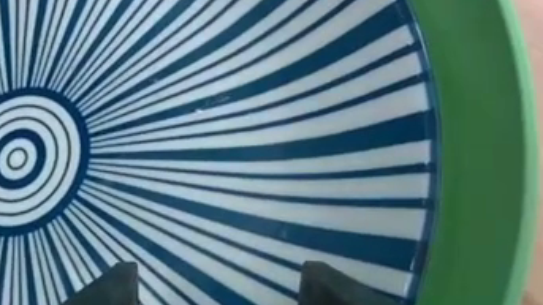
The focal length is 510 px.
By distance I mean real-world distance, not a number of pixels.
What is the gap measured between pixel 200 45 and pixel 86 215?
59mm

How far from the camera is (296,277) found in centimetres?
12.6

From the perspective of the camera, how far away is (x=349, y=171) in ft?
0.45

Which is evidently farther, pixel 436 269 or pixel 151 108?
pixel 151 108

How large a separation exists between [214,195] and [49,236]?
0.05 meters

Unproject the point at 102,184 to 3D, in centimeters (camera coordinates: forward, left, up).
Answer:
(13.8, 4.7, -0.9)

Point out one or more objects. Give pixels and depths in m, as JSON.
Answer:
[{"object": "blue-lined plate", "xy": [19, 154], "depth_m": 0.144}]

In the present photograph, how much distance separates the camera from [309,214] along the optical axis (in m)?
0.13

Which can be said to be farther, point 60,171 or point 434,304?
point 60,171

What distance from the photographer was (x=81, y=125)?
14.5 cm

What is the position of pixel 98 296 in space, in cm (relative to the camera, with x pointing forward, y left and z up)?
(8.0, 2.8, -2.4)

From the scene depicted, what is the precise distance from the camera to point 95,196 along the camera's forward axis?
137 mm

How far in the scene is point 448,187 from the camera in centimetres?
12.8

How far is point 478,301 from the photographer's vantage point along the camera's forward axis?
0.11 meters

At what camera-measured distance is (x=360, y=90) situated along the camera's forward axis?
143 millimetres

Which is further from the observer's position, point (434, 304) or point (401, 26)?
point (401, 26)

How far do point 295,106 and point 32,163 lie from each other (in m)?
0.08
